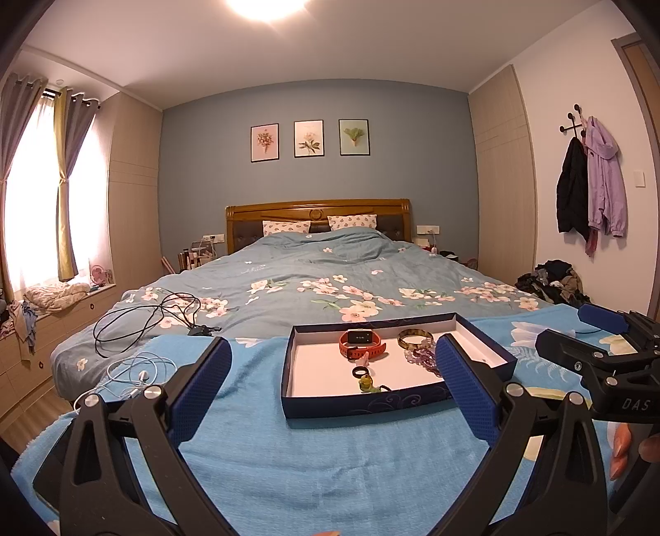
Input: What's the depth of the spot at pixel (140, 374) in this frame (cm)?
Output: 26 centimetres
Input: Let me check the distance from the spot at pixel (246, 109) to the spot at pixel (536, 275). I need it in cm.
Output: 302 centimetres
Input: What's the z-distance of the spot at pixel (536, 237) from the camera (cm)?
Output: 158 centimetres
Input: Which of the spot at pixel (246, 109) and the spot at pixel (536, 275) is at the front, depth-wise?
Output: the spot at pixel (536, 275)
Input: Tell me how far into the scene the spot at pixel (364, 307) sits, measured from the camera. I need it in cm.
Output: 71 centimetres
